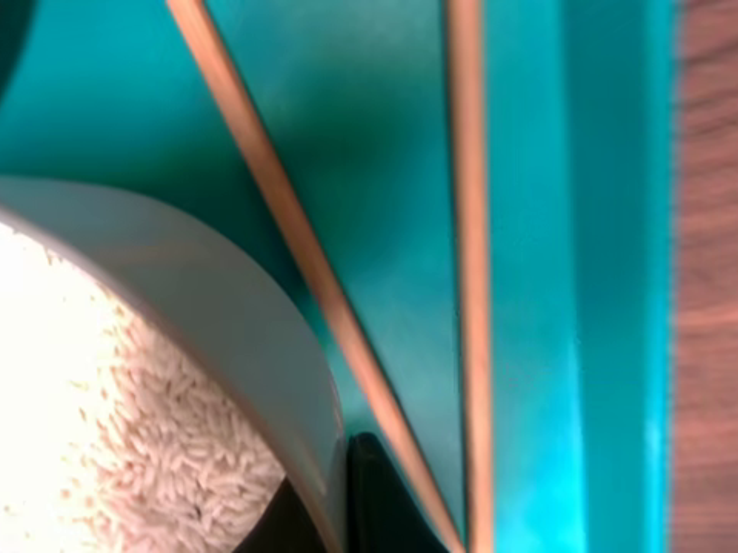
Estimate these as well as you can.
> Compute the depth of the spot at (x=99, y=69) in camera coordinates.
10.6 cm
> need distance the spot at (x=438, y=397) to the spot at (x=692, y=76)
9.4 cm
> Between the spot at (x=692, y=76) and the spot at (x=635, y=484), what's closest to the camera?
The spot at (x=692, y=76)
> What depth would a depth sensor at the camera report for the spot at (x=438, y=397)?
13.2 cm
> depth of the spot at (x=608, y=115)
10.6 cm
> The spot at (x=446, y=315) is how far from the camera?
12.6 cm
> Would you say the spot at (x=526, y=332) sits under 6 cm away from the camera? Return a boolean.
False
